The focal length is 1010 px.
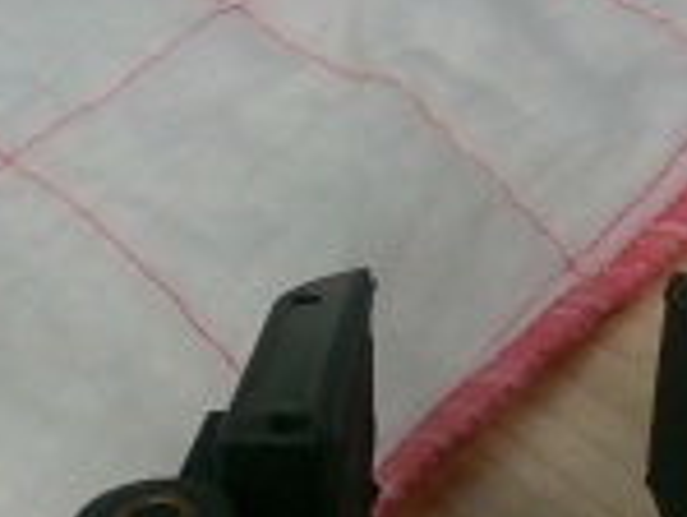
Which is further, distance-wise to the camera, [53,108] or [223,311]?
[53,108]

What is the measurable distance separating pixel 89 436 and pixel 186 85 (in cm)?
6.3

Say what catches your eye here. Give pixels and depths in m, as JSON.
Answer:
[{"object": "cloth", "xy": [16, 62], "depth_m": 0.176}]

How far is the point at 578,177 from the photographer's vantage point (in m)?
0.151

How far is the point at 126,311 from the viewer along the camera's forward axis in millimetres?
145

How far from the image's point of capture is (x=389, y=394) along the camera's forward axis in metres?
0.133

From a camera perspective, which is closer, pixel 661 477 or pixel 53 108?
pixel 661 477

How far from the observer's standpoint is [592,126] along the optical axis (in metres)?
0.156

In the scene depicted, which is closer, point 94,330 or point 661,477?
point 661,477

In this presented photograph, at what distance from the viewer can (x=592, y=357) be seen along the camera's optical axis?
134mm

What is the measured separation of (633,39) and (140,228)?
0.086 metres

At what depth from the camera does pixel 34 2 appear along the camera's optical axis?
0.606ft

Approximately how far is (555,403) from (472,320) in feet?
0.054

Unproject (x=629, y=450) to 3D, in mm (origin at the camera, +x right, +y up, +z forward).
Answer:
(37, -25, 126)

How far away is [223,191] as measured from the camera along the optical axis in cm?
15.6

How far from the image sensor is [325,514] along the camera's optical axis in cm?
7.2

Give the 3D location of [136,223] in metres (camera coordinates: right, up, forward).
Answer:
(-0.031, 0.005, 0.154)

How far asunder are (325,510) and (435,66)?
108 millimetres
